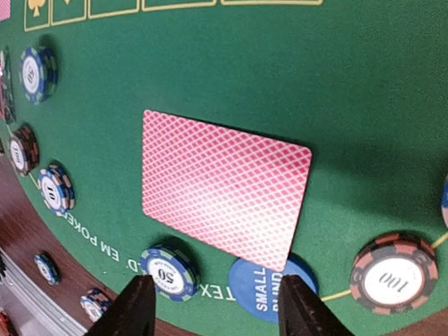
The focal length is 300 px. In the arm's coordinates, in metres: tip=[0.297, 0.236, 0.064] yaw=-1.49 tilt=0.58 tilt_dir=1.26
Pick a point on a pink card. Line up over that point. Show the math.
Pink card: pixel (226, 186)
Where the gripper would land: (269, 231)
Gap right in the image ≈ -0.022 m
Gap up in the image ≈ 0.019 m
Image right, in the arm's axes = (cos(yaw), sin(yaw)) = (cos(-1.49), sin(-1.49)) = (0.081, -0.997)
Image up, in the arm's axes = (-sin(yaw), cos(yaw)) = (0.997, 0.081)
Move = gap right × image right + gap up × image up = -0.022 × (0.081, -0.997) + 0.019 × (0.997, 0.081) = (0.017, 0.023) m
Target = tip + move = (0.297, 0.236) + (0.017, 0.023) = (0.314, 0.259) m
Length of the move = √(0.017² + 0.023²) = 0.029 m
Lined up to begin with (within 0.02 m)? 0.029 ≥ 0.02, so no
